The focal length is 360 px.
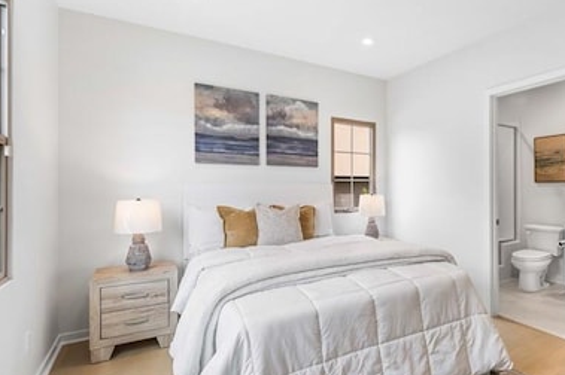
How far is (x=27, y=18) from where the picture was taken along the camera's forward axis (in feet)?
8.28

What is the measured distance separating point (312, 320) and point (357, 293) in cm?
29

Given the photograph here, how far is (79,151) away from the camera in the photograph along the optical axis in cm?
330

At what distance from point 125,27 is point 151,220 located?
170 cm

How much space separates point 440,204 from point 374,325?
2.32 metres

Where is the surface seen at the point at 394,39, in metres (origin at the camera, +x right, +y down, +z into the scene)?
(1.09, -1.42, 3.30)

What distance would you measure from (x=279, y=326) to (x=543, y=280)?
155 inches

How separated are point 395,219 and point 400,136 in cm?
104

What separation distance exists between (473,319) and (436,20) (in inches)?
94.0

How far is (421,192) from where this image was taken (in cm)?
392

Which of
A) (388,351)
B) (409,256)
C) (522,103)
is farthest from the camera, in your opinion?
(522,103)

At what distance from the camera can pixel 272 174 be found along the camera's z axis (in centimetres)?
387

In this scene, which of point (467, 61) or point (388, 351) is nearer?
point (388, 351)

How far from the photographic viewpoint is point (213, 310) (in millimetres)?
1847

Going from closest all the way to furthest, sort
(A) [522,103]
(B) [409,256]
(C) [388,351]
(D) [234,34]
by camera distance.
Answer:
(C) [388,351], (B) [409,256], (D) [234,34], (A) [522,103]

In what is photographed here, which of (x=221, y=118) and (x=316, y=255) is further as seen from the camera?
(x=221, y=118)

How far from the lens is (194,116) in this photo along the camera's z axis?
11.8 ft

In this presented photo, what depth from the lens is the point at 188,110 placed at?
359cm

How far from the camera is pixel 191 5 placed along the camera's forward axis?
2990 mm

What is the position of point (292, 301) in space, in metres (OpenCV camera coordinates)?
(0.07, 0.55, 1.75)

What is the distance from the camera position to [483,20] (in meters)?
2.74

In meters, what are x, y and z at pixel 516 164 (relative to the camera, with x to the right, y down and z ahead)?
(3.06, -0.30, 4.18)

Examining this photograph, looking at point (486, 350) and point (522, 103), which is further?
point (522, 103)
